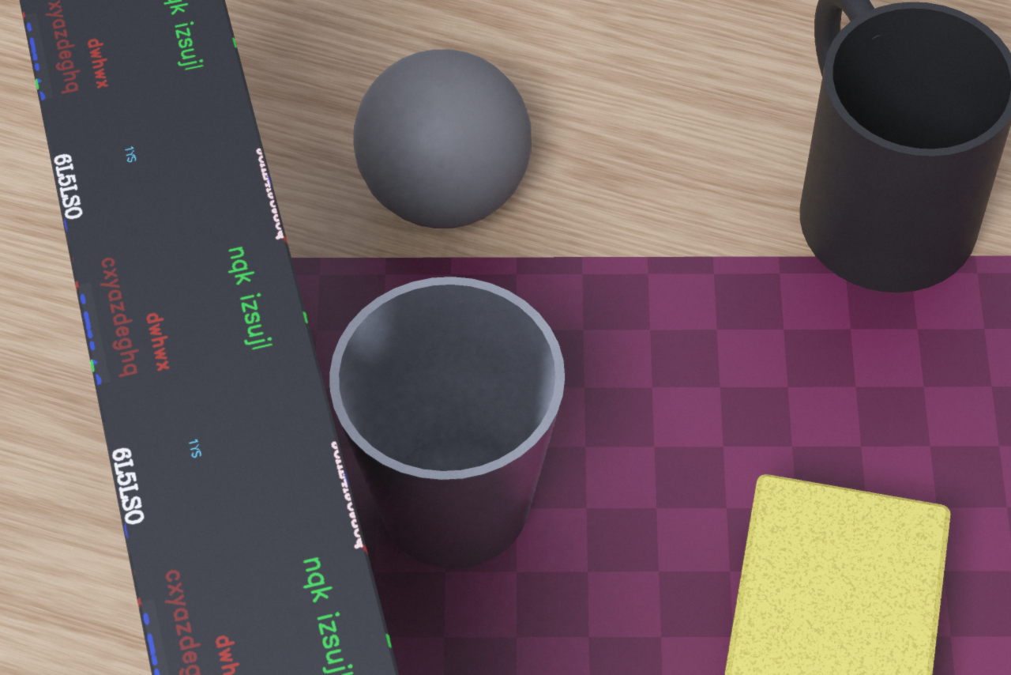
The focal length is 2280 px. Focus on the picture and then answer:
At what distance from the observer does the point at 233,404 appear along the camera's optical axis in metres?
0.589

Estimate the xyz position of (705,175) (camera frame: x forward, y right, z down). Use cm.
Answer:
(88.4, 7.8, -6.3)

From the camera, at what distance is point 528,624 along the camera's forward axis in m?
0.784

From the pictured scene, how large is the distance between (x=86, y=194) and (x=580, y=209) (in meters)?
0.290

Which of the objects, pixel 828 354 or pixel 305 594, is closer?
pixel 305 594

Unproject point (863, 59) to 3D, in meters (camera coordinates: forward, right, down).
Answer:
(0.832, 0.131, -0.101)

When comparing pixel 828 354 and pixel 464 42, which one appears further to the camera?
pixel 464 42

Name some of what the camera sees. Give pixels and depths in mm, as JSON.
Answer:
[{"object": "mug", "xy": [909, 100], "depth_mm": 858}, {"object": "cup", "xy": [449, 412], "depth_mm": 806}]

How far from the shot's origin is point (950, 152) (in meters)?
0.780

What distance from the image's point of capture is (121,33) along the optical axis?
2.144 ft

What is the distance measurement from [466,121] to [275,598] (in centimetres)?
30.0

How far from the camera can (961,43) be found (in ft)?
2.693

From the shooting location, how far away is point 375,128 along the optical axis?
830 mm

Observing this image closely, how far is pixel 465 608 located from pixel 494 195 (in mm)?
154

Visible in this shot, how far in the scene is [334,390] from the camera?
73.2 centimetres

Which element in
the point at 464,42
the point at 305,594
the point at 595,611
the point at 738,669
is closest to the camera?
the point at 305,594

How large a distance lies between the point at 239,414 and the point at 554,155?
0.328m

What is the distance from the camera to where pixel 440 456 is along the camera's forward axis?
814 mm
